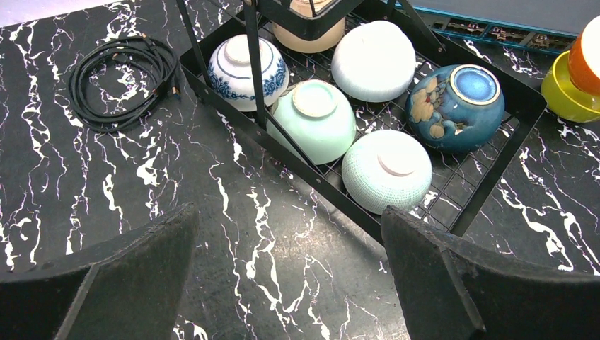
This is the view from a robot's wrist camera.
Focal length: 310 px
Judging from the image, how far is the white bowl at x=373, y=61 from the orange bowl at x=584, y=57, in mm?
261
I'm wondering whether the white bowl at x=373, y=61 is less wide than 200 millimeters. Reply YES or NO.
YES
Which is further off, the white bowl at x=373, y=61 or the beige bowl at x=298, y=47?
beige bowl
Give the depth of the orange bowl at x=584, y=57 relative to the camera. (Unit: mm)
380
